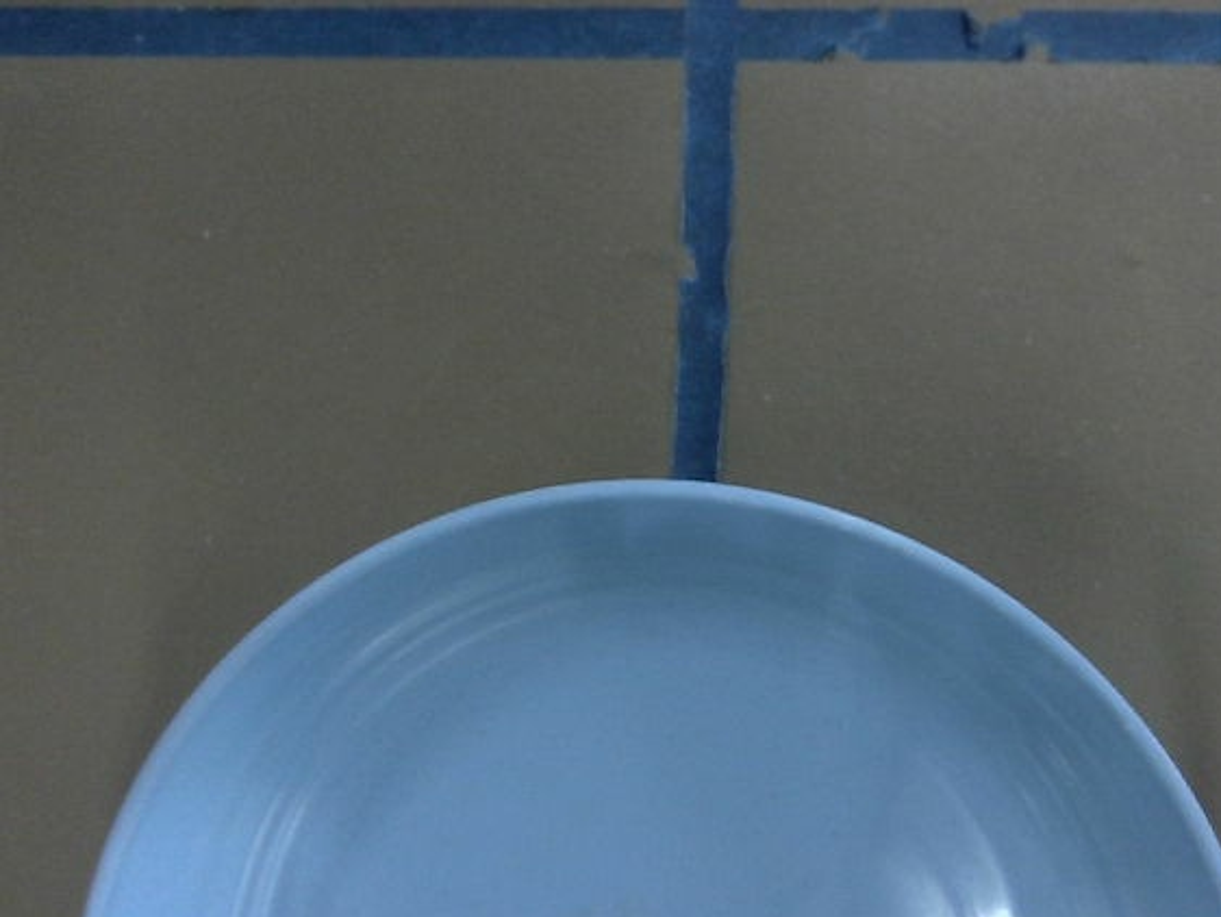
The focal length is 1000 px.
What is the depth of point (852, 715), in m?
0.18
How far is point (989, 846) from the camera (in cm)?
18.1
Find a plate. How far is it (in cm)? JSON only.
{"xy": [546, 759], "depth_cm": 18.6}
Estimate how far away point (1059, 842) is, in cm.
17.8
